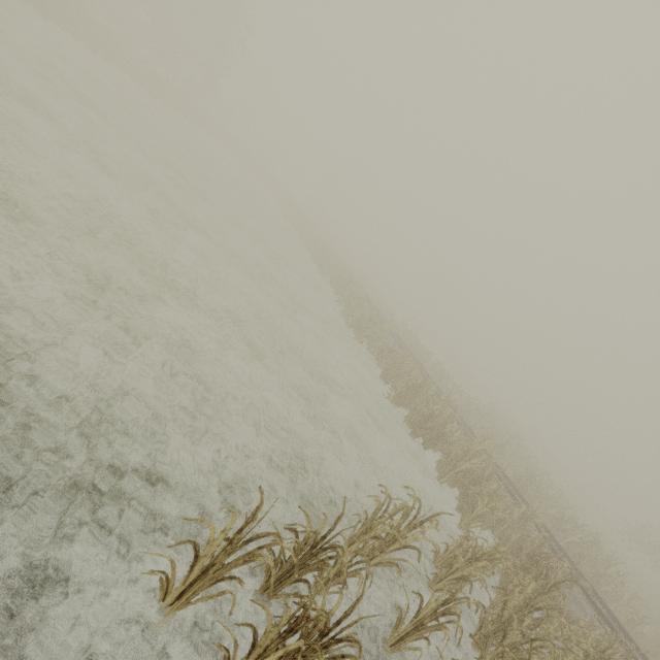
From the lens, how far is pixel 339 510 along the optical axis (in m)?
6.44

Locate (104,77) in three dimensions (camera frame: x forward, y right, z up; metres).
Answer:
(21.91, -14.96, 16.74)

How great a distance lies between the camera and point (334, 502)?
257 inches

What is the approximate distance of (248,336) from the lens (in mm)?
9500

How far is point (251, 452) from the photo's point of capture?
5930 millimetres

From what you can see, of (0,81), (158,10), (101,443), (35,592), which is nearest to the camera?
(35,592)

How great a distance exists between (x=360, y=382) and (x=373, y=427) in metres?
2.94

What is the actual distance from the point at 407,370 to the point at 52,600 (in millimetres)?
13485

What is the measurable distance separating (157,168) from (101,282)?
38.7ft

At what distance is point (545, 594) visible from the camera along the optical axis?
7109 mm

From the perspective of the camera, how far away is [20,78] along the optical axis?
11.4 meters

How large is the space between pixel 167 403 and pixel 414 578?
5.78 metres

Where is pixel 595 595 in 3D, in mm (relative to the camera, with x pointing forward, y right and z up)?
(11867, 9549, -9549)

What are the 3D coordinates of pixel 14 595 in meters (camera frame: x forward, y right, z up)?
(2.66, -2.54, -2.14)

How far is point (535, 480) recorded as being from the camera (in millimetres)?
17109

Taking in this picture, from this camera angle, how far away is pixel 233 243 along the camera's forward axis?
1584cm

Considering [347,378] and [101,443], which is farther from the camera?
[347,378]

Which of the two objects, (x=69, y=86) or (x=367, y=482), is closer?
(x=367, y=482)

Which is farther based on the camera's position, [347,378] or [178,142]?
[178,142]

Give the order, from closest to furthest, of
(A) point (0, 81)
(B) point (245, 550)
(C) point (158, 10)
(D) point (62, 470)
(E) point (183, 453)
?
(D) point (62, 470) < (B) point (245, 550) < (E) point (183, 453) < (A) point (0, 81) < (C) point (158, 10)

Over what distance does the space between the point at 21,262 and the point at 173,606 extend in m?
5.76

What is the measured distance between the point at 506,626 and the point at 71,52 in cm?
3242
